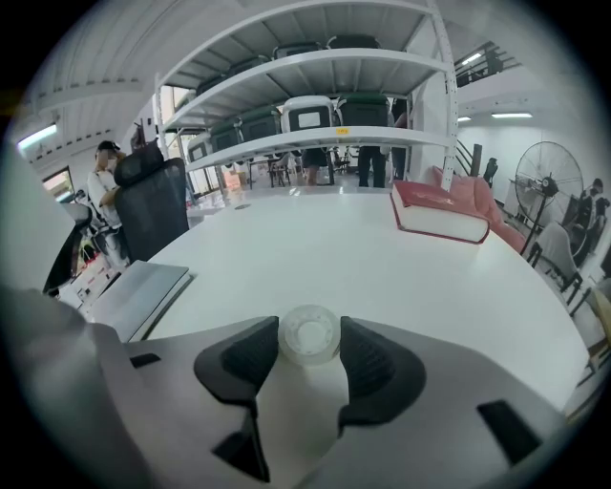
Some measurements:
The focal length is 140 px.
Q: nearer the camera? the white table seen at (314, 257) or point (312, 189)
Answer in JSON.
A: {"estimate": "white table seen at (314, 257)"}
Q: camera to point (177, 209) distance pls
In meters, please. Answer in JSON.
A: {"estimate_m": 0.574}
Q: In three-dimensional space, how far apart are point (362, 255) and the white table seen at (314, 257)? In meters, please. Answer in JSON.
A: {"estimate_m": 0.068}
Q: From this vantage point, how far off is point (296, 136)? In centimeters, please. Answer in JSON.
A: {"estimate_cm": 65.1}
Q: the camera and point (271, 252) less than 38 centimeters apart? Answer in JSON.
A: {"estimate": true}
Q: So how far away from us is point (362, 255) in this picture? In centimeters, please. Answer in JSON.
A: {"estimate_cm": 19.6}
